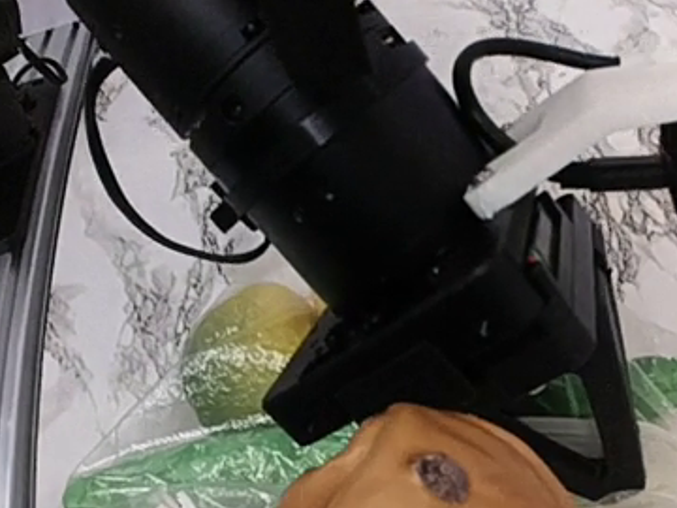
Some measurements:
### Out of the point at column 2, row 91 and the point at column 226, row 305, which one is the farther away?
point at column 2, row 91

### quick q: the point at column 484, row 0 farther from cam than the point at column 397, row 478?
yes

### Depth check: which is nearer the camera, the point at column 469, row 292 or the point at column 47, row 443?
point at column 469, row 292

### What is the depth value of the point at column 672, row 162, in centimeters? Round it. Just the number.
12

### Roughly how far is the point at column 226, row 305 from the point at column 2, row 91 in the actual scene, in centimeters? Round it. Just the number.
27

